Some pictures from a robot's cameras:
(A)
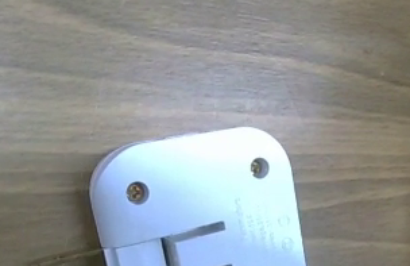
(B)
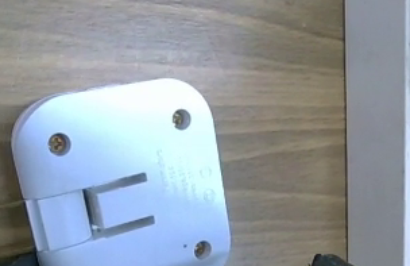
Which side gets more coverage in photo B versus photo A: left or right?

Right.

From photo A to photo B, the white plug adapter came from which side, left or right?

Right.

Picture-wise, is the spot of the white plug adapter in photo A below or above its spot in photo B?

Below.

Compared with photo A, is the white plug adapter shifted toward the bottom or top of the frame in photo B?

Top.

